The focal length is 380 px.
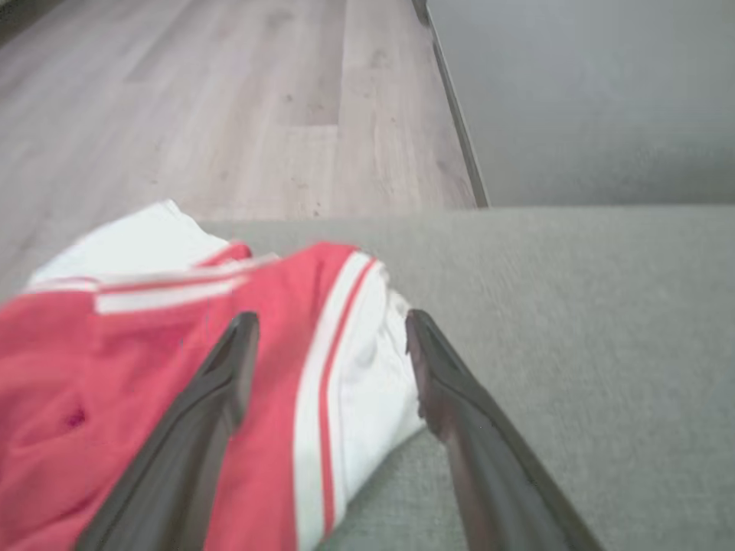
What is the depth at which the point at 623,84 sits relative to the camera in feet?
1.277

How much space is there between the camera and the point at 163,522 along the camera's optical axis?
0.162 ft

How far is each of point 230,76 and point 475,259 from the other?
124.6 cm

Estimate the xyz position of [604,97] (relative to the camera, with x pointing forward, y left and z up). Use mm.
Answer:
(393, -234, 176)

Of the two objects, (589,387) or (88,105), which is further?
(88,105)

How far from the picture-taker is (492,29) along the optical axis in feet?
2.045

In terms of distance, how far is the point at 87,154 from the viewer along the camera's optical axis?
3.059 feet

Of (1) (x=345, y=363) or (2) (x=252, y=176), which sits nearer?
(1) (x=345, y=363)

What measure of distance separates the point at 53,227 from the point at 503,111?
927 millimetres

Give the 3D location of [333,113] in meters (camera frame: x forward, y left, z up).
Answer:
(1.008, 0.092, 0.432)

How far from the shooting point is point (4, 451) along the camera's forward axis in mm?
101

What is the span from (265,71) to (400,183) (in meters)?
0.693

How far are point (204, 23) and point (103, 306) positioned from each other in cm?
178.4

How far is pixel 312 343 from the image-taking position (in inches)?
6.13

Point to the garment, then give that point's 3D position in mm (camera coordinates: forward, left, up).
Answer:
(32, 399), at (113, 115, -43)

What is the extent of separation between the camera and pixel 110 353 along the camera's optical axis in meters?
0.132

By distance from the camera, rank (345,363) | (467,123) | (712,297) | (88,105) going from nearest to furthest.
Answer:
(345,363)
(712,297)
(467,123)
(88,105)

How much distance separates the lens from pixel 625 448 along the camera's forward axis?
0.456 feet
